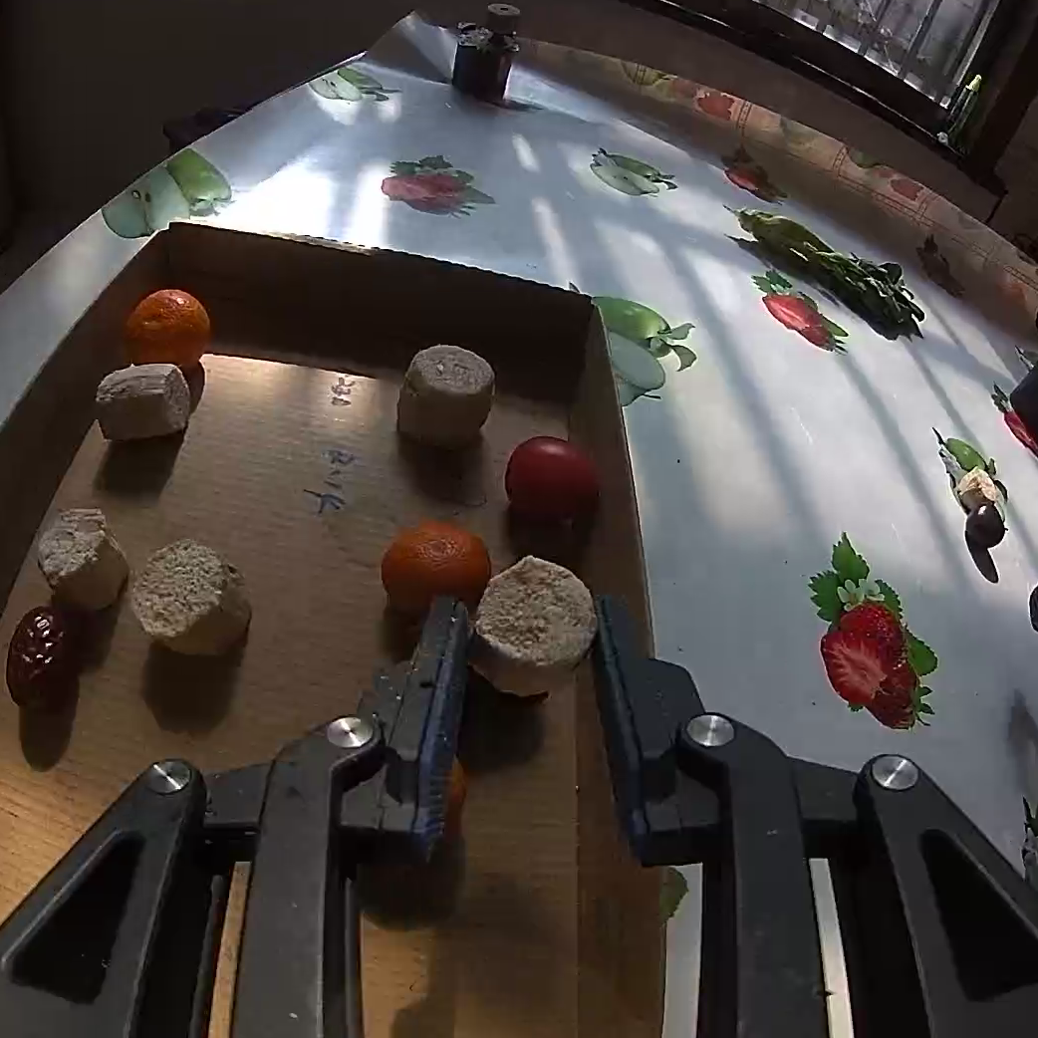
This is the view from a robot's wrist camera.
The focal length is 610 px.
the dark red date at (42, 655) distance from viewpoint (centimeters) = 12.0
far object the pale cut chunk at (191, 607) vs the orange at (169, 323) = orange
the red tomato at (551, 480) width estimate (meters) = 0.031
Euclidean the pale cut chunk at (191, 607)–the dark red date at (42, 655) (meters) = 0.050
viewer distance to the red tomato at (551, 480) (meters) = 0.204
